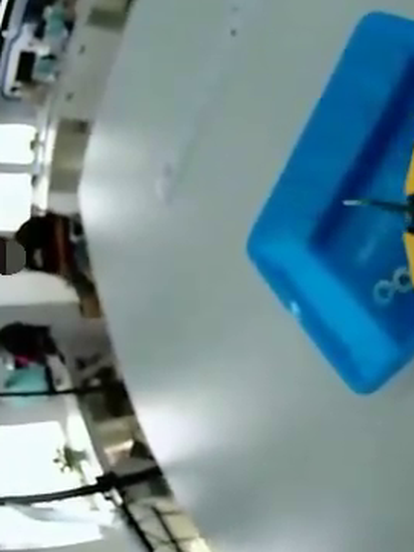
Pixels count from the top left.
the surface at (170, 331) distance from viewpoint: 18 inches
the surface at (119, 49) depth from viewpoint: 26 inches
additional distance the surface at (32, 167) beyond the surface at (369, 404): 174 inches
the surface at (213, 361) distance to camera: 15 inches
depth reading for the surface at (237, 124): 12 inches
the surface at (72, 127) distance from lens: 120 inches
